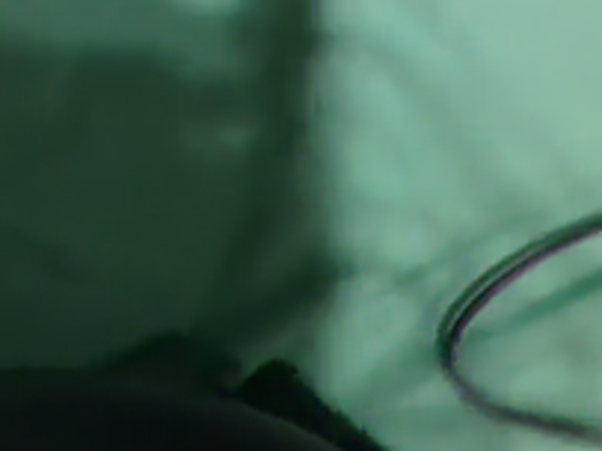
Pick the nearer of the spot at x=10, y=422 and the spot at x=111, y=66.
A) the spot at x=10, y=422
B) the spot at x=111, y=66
A)
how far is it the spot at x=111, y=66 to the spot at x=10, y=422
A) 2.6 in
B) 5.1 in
B)
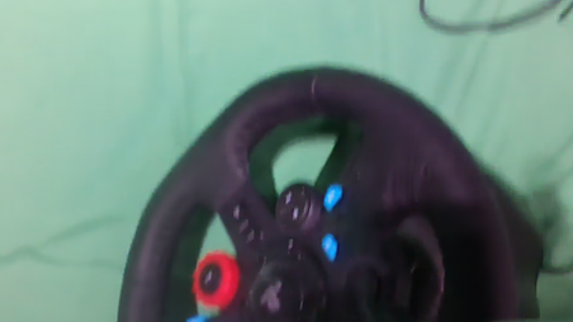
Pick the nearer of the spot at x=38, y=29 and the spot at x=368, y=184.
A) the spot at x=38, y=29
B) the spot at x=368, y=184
B)
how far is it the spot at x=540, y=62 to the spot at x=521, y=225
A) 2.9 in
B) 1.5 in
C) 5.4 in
C)
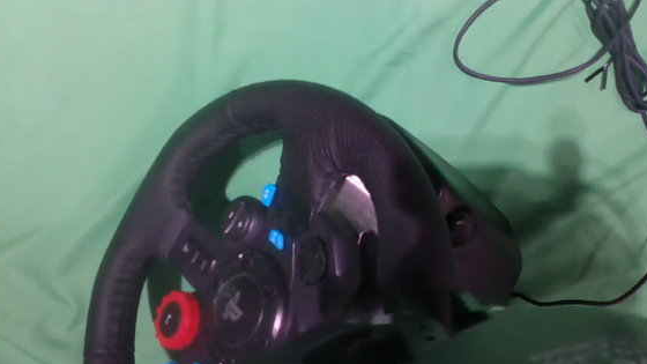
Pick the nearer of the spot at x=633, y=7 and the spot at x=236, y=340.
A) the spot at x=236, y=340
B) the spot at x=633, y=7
A)
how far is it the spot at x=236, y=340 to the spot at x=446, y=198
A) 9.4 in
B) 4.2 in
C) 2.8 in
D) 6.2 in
D)
